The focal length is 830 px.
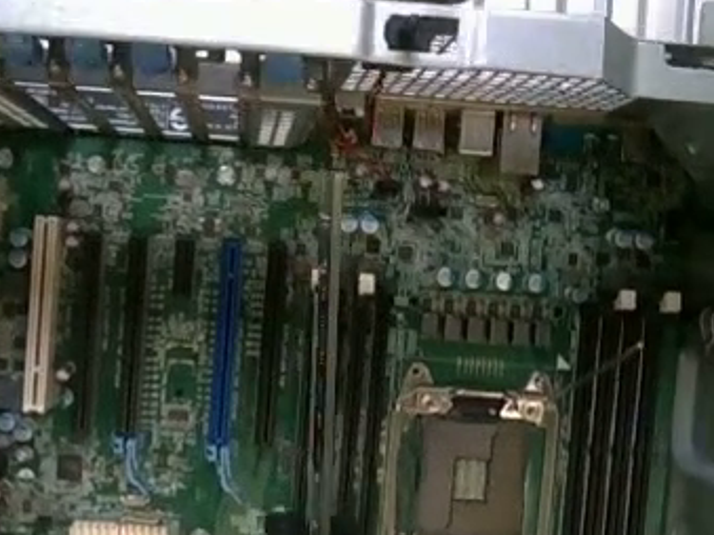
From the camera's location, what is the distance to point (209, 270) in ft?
1.21

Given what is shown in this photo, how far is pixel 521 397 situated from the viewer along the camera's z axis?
0.39 meters

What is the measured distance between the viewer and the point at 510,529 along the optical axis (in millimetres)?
386

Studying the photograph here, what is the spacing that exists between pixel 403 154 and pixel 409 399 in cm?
10.9

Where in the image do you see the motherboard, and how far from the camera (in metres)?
[272, 304], 0.367 metres

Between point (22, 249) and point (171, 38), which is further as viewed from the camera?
point (22, 249)

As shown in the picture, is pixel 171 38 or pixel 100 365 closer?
pixel 171 38

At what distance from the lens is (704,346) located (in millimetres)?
385

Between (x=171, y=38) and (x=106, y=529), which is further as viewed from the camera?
(x=106, y=529)

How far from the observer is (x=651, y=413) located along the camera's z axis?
0.40 metres

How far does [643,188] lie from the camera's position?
1.298 ft

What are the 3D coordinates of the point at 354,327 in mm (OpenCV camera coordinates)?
(-2, 27, 374)

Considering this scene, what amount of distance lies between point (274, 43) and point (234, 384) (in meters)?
0.19

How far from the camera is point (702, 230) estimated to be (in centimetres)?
38.3

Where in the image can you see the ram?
[329,409]

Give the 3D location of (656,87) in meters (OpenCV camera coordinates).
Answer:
(0.086, -0.052, 0.255)

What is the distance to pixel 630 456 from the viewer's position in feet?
1.29

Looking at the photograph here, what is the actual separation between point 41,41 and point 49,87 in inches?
0.78

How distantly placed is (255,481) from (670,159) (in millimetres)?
238
